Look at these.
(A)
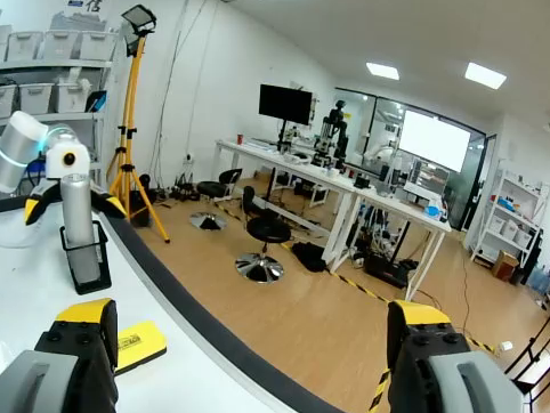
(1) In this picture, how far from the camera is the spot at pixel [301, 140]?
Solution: ~11.4ft
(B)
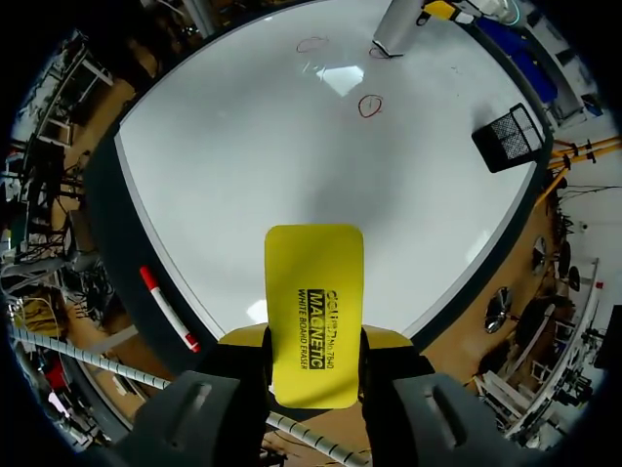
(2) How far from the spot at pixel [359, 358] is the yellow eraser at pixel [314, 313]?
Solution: ~0.1ft
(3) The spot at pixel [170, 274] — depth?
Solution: ~0.7ft
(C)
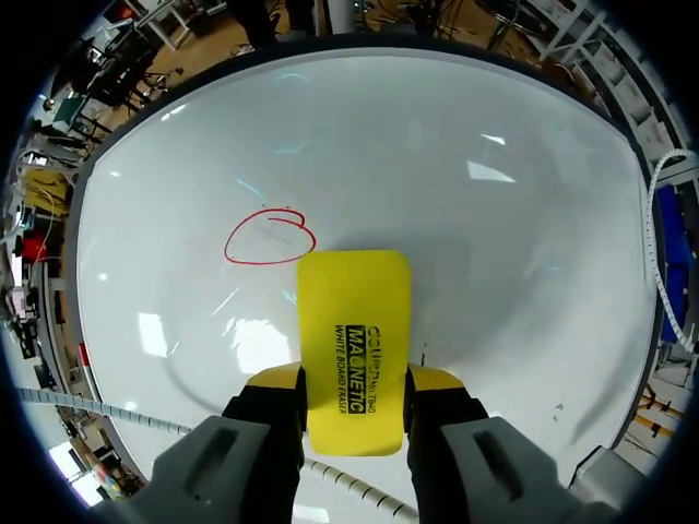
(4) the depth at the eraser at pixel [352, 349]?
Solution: ~0.3ft
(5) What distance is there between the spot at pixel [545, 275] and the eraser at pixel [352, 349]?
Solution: ~0.4ft
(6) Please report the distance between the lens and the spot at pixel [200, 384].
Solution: ~0.4ft
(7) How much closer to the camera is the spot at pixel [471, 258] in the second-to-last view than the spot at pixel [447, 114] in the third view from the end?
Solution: 12.8ft
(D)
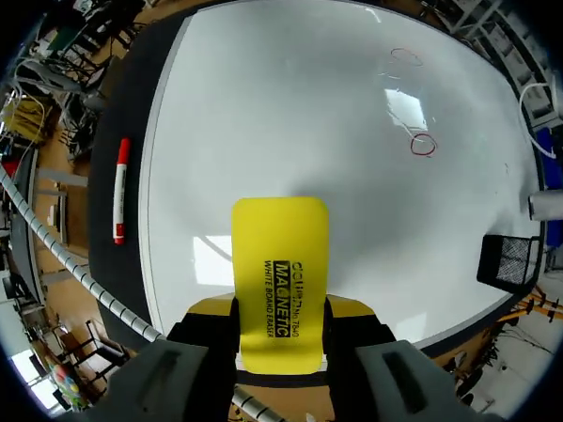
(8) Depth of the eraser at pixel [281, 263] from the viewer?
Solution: ~0.3ft
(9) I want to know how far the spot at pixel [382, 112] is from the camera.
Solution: ~0.6ft
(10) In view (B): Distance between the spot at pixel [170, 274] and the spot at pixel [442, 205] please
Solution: ~1.2ft
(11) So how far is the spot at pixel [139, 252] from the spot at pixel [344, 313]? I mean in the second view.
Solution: ~1.0ft
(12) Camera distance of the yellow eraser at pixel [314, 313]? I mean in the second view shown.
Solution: ~0.3ft
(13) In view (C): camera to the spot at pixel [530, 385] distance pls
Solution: ~0.4ft
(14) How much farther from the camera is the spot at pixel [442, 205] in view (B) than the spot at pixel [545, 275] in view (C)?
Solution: 0.4ft
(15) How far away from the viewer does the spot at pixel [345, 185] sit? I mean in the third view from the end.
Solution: ~0.7ft
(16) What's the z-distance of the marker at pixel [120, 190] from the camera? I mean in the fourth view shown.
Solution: ~0.6ft
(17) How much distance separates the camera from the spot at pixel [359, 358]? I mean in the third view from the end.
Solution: ~0.3ft
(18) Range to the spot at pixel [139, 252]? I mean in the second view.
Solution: ~0.8ft
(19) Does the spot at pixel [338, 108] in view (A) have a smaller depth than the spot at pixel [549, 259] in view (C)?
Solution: no
